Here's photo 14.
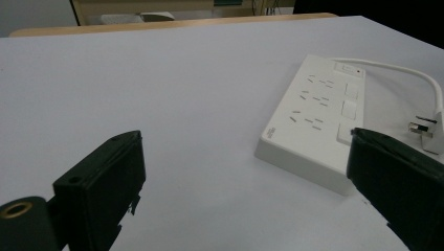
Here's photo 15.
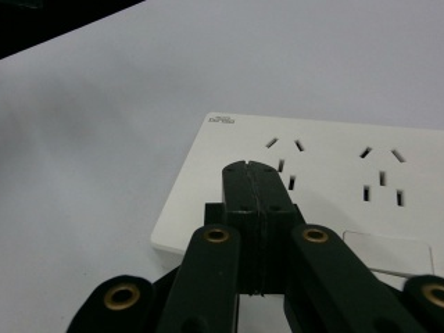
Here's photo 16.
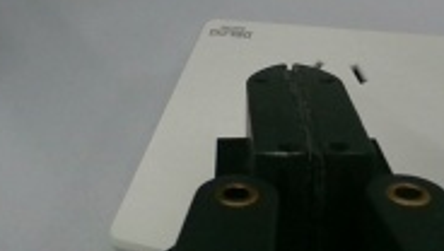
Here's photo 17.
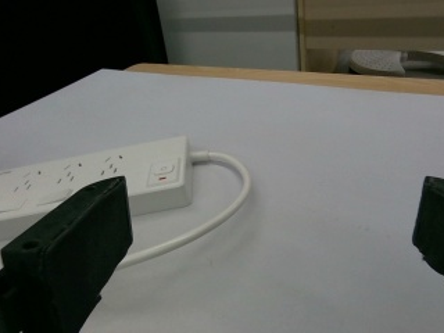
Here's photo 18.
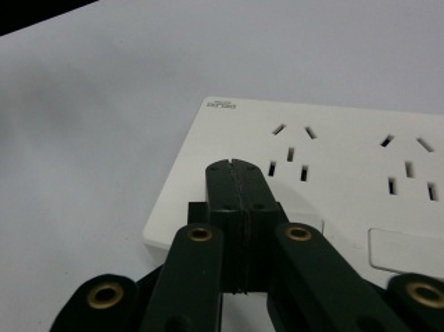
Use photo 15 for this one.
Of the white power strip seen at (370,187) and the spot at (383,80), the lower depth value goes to the white power strip seen at (370,187).
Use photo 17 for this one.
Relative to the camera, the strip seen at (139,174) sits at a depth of 28.9 cm.
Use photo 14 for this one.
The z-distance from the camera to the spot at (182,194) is 17.9 cm.
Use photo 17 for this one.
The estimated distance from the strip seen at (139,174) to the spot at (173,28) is 160.1 cm.
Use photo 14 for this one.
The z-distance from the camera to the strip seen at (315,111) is 23.5 cm.
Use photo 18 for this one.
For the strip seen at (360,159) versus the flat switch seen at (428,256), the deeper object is the strip.
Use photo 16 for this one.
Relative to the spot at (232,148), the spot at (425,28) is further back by 10.7 cm.
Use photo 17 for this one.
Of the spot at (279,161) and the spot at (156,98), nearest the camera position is the spot at (279,161).
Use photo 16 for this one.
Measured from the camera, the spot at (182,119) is 15.6 cm away.
